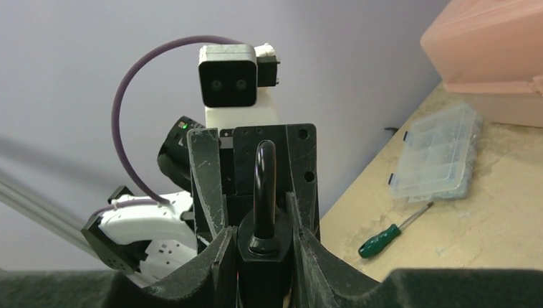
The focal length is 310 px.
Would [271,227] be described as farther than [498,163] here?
No

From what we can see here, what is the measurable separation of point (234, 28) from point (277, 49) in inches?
4.29

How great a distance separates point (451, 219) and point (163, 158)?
1.478 feet

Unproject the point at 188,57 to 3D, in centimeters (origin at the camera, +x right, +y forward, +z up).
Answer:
(-18.7, 70.3, 21.5)

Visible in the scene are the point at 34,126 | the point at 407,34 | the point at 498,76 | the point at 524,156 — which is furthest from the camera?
the point at 407,34

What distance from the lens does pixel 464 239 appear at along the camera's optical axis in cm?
45.4

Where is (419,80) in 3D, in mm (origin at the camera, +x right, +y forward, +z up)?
(384, 812, 191)

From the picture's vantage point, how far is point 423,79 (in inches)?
32.00

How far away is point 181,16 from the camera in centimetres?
69.0

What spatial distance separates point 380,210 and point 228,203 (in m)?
0.521

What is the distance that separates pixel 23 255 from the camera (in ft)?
2.373

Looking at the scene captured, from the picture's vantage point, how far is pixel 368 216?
26.15 inches

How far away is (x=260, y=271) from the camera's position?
0.121 metres

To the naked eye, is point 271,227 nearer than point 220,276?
No

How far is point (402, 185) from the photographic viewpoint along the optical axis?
0.578 metres

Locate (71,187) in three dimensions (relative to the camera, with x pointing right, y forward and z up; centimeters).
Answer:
(-46.9, 72.2, -7.7)

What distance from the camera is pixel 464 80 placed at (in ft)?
1.627

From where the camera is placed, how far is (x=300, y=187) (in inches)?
8.01

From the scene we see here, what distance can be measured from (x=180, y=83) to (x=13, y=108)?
35.9 centimetres

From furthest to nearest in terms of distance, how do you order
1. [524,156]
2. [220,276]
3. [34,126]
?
[34,126], [524,156], [220,276]

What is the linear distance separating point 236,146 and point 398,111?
71.1 centimetres

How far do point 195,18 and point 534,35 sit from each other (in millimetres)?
601

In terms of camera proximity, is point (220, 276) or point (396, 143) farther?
point (396, 143)
